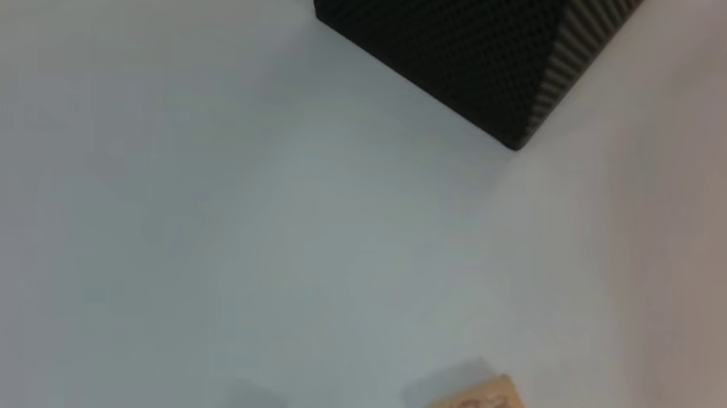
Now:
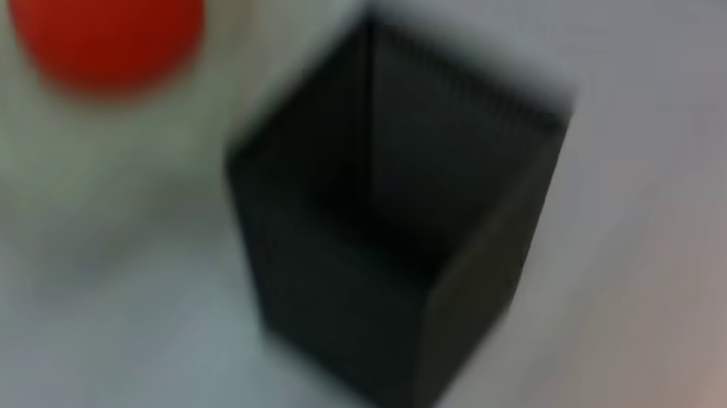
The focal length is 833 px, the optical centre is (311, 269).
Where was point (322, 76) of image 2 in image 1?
out of view
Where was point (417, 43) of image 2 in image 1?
out of view
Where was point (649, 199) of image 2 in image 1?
out of view
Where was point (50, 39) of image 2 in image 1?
out of view
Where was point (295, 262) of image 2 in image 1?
out of view
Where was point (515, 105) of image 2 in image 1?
out of view
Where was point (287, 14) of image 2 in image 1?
out of view
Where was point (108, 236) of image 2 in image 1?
out of view
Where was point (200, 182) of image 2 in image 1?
out of view
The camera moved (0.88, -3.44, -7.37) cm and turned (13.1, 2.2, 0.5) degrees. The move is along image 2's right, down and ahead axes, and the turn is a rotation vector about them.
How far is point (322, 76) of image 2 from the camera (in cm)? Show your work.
Match in image 1: out of view, so can't triangulate
Depth ≈ 25.2 cm
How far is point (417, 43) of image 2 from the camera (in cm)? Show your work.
Match in image 1: out of view, so can't triangulate
Depth ≈ 25.5 cm
